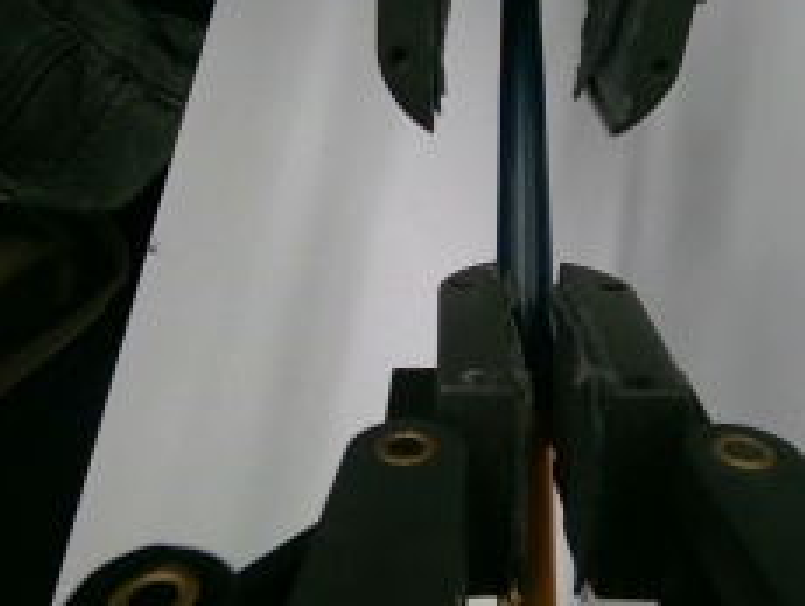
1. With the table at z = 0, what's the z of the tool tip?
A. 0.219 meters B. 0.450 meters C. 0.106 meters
C
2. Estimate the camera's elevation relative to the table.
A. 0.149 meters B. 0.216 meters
B
